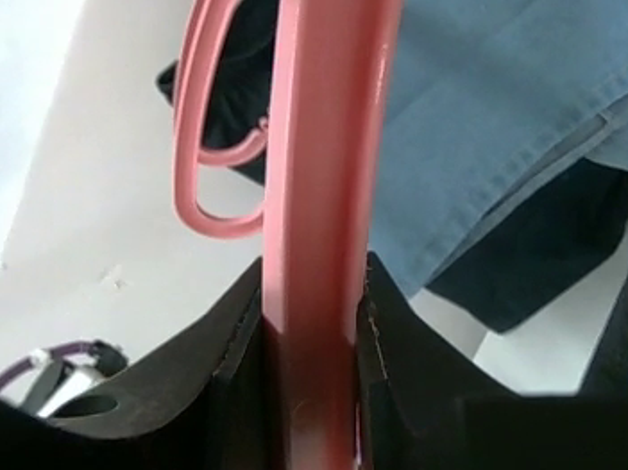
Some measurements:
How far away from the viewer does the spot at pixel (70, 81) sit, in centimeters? 68.7 cm
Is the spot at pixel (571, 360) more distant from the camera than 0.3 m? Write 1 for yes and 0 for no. 1
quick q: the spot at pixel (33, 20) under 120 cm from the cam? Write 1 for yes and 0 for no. 1
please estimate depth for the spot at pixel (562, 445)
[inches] 1.3 in
